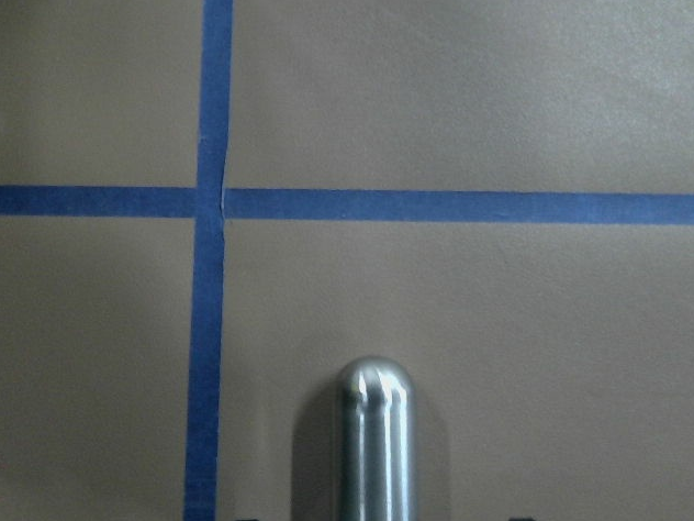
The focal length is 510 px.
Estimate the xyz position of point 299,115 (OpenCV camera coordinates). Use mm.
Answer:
(-15, -46, 164)

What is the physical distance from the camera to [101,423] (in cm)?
15.7

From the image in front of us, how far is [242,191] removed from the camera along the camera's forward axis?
0.162 meters

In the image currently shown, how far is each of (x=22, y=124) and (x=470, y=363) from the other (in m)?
0.162

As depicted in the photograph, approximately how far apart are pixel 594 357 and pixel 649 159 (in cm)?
6.5

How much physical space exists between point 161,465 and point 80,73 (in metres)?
0.128

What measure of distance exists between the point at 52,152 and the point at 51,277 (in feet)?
0.132

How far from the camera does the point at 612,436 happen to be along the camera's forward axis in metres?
0.154

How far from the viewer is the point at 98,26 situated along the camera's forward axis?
6.60 inches

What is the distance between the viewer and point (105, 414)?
0.157 metres

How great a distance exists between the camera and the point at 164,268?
16.1 cm

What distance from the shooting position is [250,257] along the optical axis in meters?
0.160

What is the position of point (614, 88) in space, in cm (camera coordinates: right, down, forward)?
(8.6, -5.5, 16.3)

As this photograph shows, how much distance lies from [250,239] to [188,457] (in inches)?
2.74

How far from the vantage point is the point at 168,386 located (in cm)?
15.7

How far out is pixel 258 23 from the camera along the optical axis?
0.548ft

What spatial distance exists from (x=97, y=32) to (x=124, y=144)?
0.039 meters

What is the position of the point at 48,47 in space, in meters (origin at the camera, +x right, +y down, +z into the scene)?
(-0.098, -0.070, 0.167)
